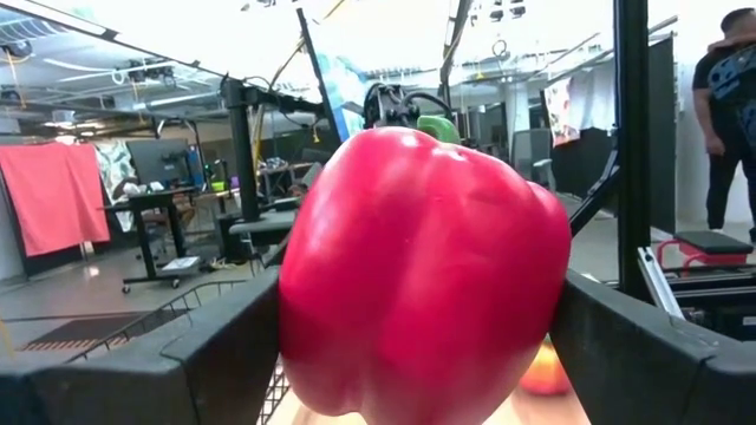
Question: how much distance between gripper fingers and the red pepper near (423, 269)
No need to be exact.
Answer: ~3 cm

